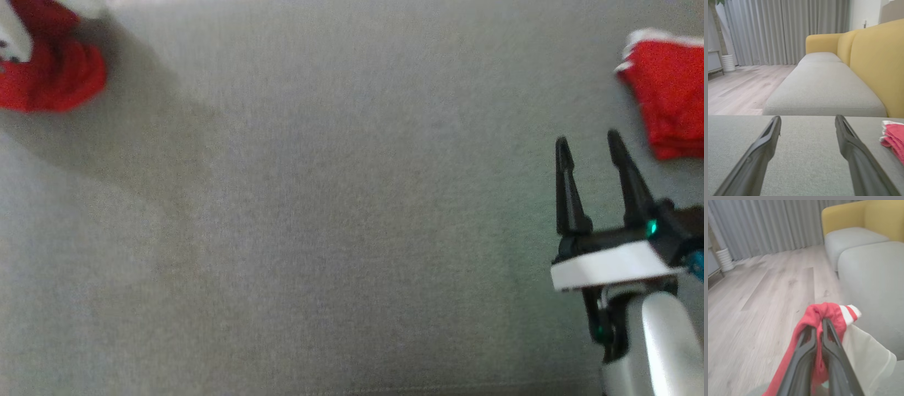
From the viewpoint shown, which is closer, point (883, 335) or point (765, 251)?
point (883, 335)

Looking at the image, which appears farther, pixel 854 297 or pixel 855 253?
pixel 855 253

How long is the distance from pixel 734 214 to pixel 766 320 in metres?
2.927

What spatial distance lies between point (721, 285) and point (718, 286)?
0.043m

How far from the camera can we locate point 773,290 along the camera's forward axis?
1818mm

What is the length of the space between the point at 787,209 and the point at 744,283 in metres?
1.886

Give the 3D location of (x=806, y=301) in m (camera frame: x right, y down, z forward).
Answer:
(0.006, 0.035, 1.426)

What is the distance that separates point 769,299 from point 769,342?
642 millimetres

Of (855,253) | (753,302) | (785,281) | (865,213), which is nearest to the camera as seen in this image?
(855,253)

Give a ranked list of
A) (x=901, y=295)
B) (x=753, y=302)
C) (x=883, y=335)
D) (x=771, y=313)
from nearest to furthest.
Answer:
(x=883, y=335) < (x=901, y=295) < (x=771, y=313) < (x=753, y=302)

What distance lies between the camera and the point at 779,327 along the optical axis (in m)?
1.183

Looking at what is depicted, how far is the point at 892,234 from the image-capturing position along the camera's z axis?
1486 millimetres

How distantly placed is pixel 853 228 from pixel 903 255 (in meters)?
1.399

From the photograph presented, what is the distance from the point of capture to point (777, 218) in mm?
3270

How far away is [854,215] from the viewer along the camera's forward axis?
7.655 ft

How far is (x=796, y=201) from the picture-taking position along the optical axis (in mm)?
3107

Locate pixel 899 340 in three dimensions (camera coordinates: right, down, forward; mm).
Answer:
(301, 134, 462)

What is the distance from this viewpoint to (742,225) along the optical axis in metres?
3.378

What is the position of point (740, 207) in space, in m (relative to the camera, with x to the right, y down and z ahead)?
(-1.275, -1.775, 3.212)

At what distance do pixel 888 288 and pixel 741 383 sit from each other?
89.6cm

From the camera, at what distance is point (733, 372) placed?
908mm

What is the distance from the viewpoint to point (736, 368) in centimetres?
92.5

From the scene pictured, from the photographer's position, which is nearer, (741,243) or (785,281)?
(785,281)
